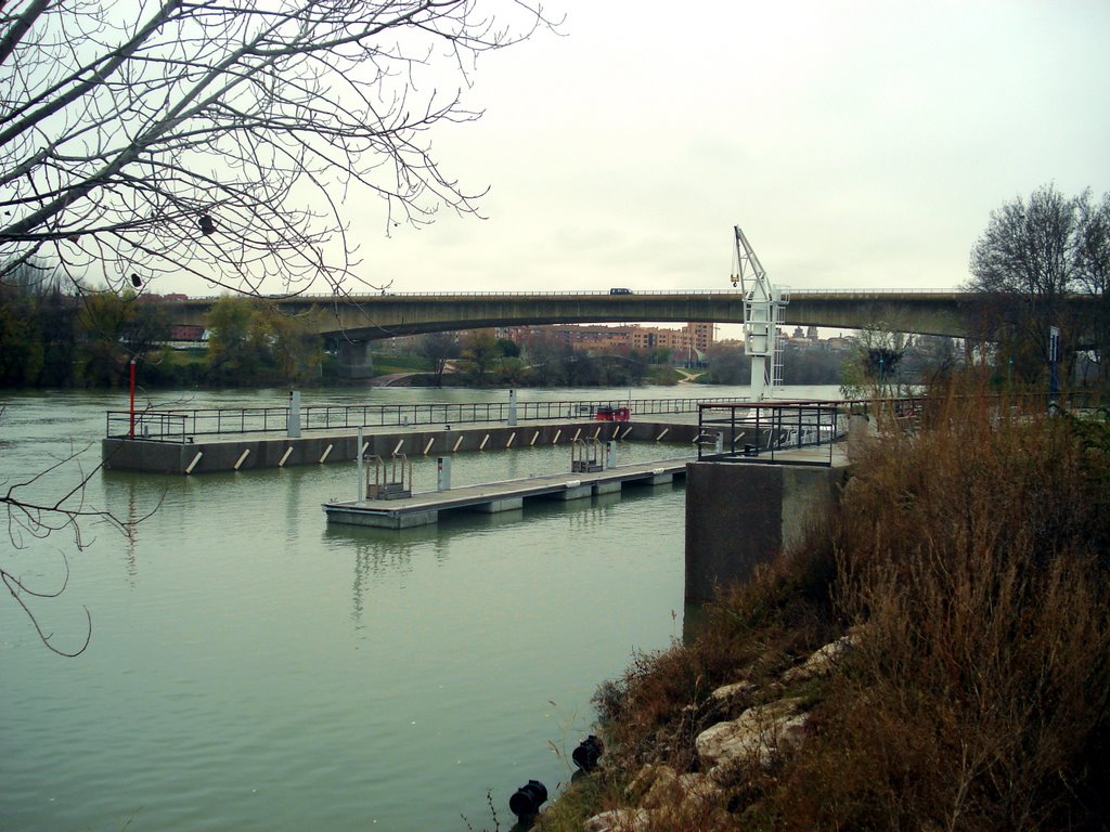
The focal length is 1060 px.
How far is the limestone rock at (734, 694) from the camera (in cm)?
904.7
